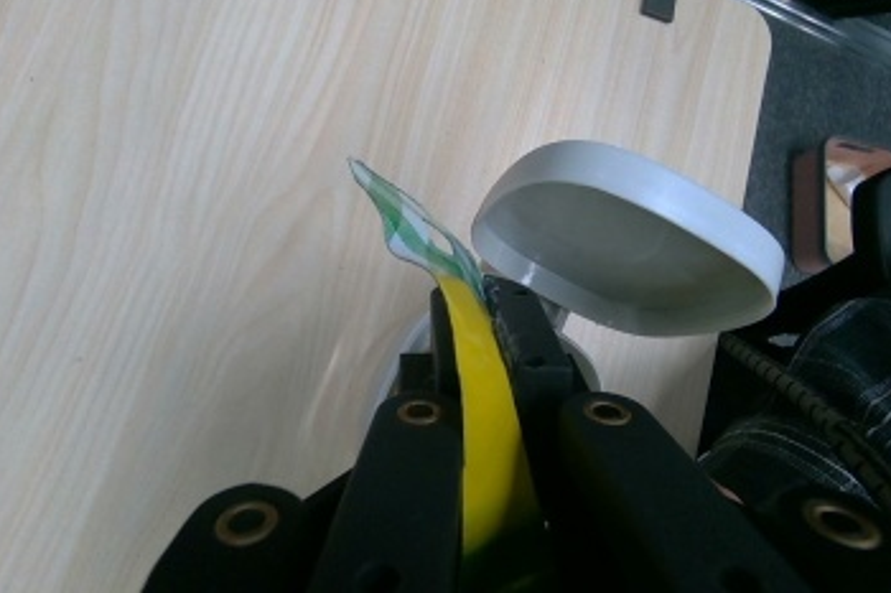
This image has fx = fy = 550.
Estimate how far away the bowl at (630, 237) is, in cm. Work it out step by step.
Real span ≈ 7.4 cm
Edges: (499, 180), (767, 314)
Span in pixels = √((767 - 499)² + (314 - 180)²) = 300 px
Distance = focal length × real span / span in pixels = 550 × 7.4 / 300 = 13.6 cm
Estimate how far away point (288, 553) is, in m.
0.05
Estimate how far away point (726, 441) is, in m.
0.26
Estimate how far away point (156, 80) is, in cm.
27.9
